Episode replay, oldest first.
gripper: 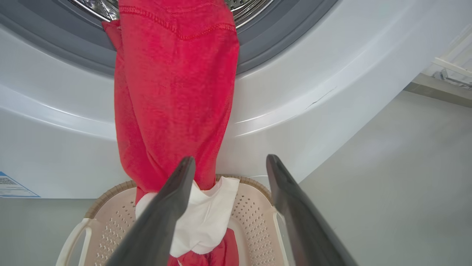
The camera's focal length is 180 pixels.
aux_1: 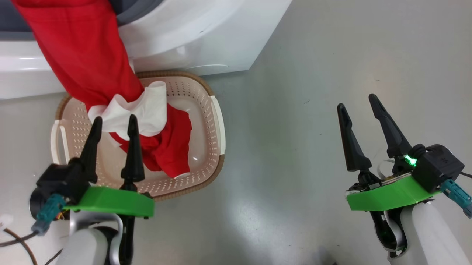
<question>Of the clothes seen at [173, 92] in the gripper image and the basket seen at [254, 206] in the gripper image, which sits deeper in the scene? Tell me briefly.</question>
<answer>Probably the basket.</answer>
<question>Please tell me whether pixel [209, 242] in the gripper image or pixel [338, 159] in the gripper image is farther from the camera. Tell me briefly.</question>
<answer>My answer is pixel [338, 159] in the gripper image.</answer>
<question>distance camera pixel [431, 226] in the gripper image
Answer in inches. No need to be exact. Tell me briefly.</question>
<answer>Around 20 inches.</answer>
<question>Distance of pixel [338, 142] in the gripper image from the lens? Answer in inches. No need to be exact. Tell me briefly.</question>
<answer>Its depth is about 11 inches.</answer>
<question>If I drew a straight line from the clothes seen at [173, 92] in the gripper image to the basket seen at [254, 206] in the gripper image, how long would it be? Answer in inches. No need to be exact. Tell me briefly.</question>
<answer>It comes to 10 inches.</answer>
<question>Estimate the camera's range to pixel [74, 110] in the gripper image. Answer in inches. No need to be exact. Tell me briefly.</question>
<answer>I'd say 7 inches.</answer>
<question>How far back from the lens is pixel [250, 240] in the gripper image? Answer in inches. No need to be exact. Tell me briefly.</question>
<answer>Its depth is about 13 inches.</answer>
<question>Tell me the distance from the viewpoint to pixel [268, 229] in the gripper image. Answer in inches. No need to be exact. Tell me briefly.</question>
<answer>Pixel [268, 229] in the gripper image sits about 12 inches away.</answer>
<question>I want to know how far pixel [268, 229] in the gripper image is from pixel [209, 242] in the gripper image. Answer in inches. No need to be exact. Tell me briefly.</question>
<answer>That's roughly 4 inches.</answer>
